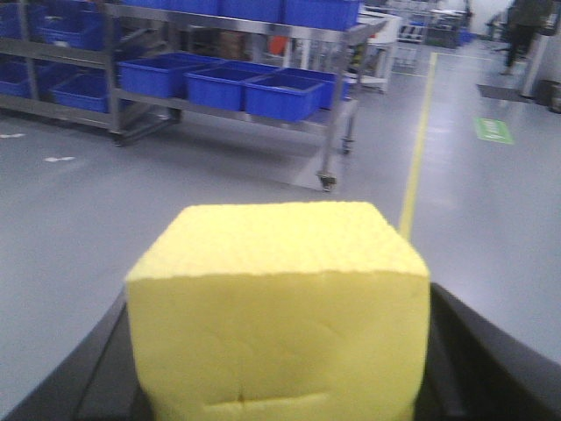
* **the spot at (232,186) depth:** 242 cm
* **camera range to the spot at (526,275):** 186 cm
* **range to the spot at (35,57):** 271 cm
